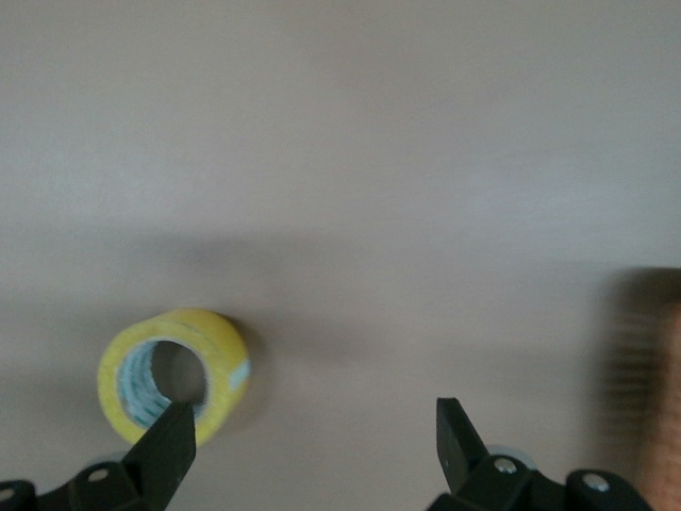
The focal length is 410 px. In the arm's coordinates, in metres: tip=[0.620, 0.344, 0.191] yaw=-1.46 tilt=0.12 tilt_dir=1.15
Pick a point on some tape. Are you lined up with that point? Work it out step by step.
Tape: pixel (131, 398)
Spot straight below the gripper: (351, 316)
Offset right in the image ≈ -0.176 m
Offset up in the image ≈ -0.061 m
Image right, in the arm's axes = (cos(yaw), sin(yaw)) = (cos(-1.46), sin(-1.46)) = (0.111, -0.994)
Image up, in the arm's axes = (-sin(yaw), cos(yaw)) = (0.994, 0.111)
Move = offset right × image right + offset up × image up = -0.176 × (0.111, -0.994) + (-0.061) × (0.994, 0.111) = (-0.080, 0.168) m
Goal = tip + move = (0.620, 0.344) + (-0.080, 0.168) = (0.540, 0.512) m
Distance to move = √((-0.080)² + 0.168²) = 0.186 m
Lined up (within 0.02 m)? 0.186 ≥ 0.02, so no
